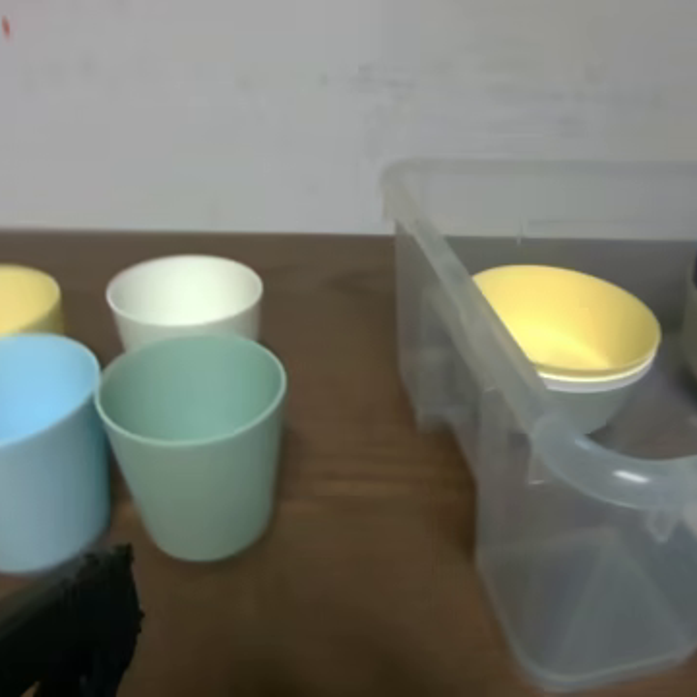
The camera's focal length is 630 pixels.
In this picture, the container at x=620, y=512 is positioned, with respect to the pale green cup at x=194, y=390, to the right.
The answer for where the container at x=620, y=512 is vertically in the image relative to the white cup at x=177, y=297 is down.
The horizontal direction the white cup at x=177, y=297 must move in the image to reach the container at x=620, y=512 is right.
